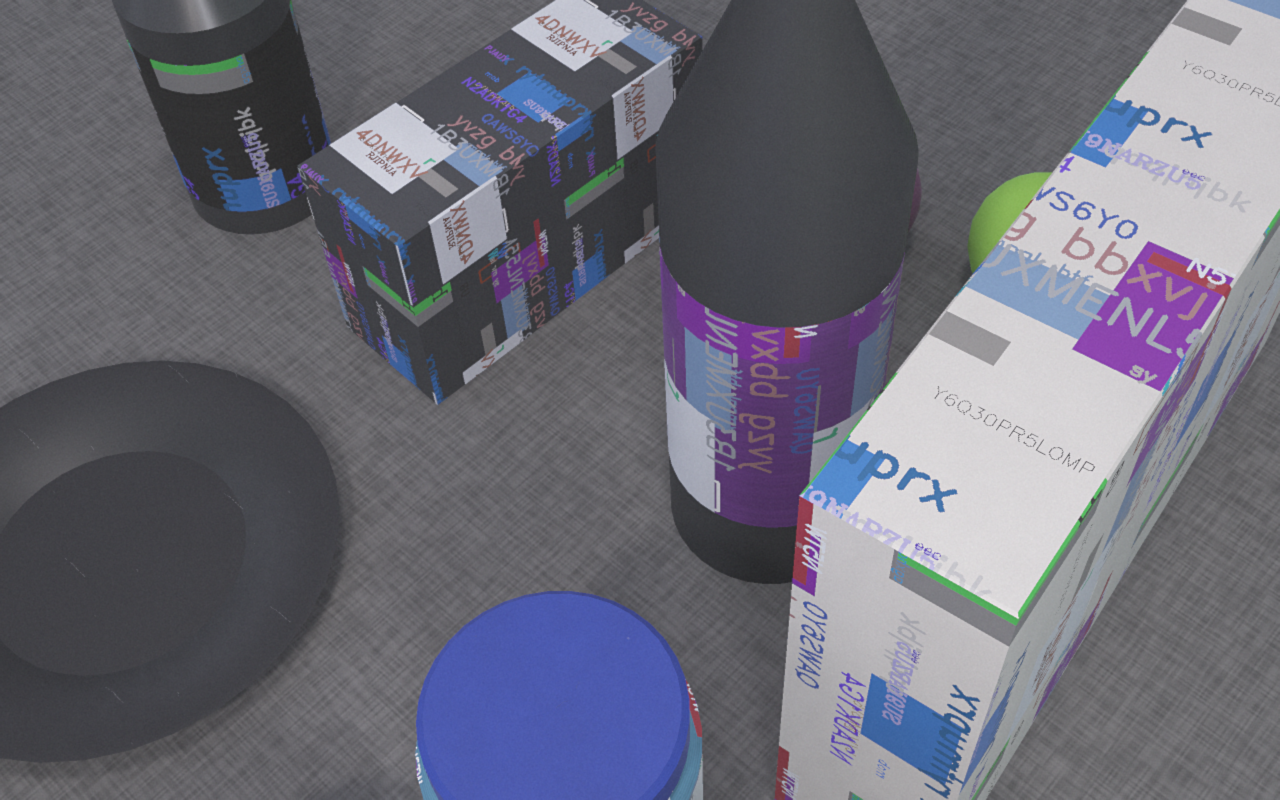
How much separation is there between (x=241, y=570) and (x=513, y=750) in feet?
0.75

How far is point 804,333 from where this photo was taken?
0.44 metres

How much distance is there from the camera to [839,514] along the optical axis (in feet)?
1.13

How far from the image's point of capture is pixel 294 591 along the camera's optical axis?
545mm

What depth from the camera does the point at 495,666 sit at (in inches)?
15.02

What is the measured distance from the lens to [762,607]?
0.55 meters

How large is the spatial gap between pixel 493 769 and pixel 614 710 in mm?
33

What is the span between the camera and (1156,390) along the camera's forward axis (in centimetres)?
36.2

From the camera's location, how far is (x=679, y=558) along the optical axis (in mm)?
562

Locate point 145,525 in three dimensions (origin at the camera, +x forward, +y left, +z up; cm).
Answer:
(57.6, 19.3, -4.9)

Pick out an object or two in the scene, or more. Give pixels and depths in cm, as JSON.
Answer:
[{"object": "plate", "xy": [150, 552], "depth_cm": 56.8}]

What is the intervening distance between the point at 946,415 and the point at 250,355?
0.36 meters

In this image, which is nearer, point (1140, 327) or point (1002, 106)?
point (1140, 327)

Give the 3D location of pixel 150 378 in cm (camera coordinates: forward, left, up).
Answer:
(60.8, 20.2, 0.9)

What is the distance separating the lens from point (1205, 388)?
46.2 centimetres

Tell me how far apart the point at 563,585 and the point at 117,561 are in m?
0.17

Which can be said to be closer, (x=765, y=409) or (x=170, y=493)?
(x=765, y=409)

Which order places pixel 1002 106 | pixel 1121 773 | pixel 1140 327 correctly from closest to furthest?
pixel 1140 327
pixel 1121 773
pixel 1002 106
